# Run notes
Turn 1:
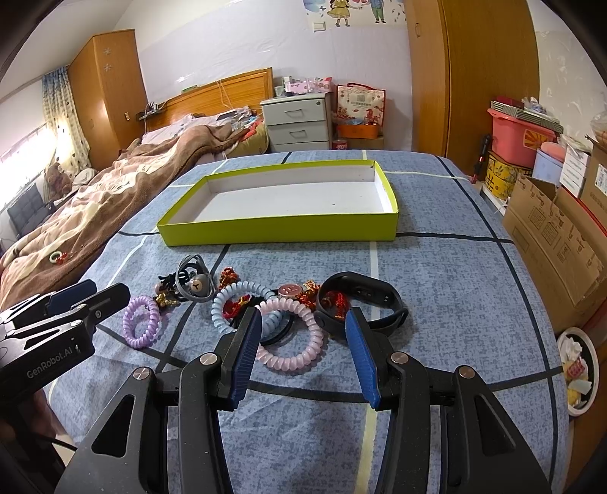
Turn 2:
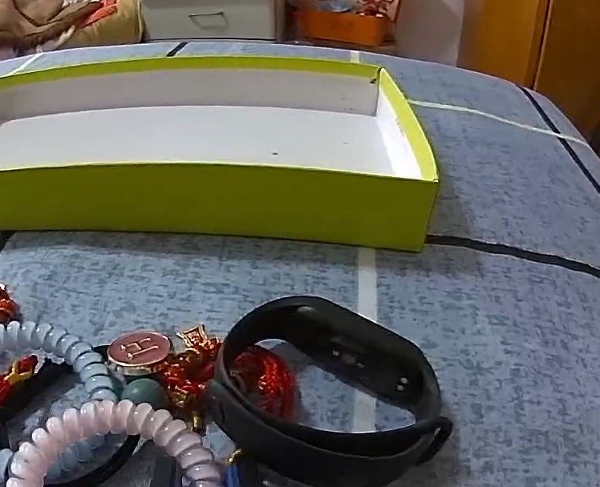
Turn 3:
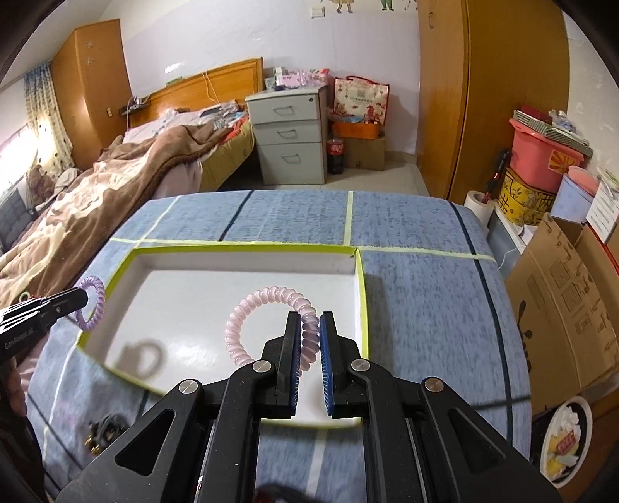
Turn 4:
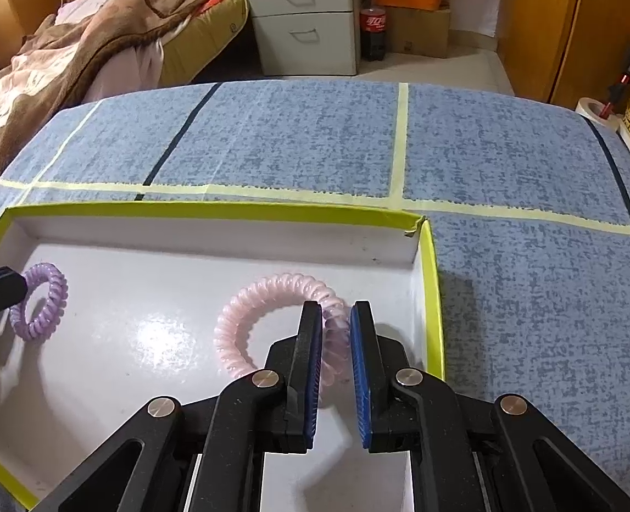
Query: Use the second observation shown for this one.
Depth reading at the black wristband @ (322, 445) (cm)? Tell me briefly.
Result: It's 10.9 centimetres away.
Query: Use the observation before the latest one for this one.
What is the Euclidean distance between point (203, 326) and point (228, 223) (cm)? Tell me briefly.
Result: I'd say 15.9 centimetres.
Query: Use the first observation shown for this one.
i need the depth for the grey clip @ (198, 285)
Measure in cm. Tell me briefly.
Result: Depth: 19.1 centimetres.
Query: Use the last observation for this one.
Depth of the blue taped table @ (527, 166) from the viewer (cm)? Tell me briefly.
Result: Maybe 16.7 centimetres.
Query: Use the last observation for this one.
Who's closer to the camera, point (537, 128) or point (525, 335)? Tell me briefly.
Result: Point (525, 335) is closest.
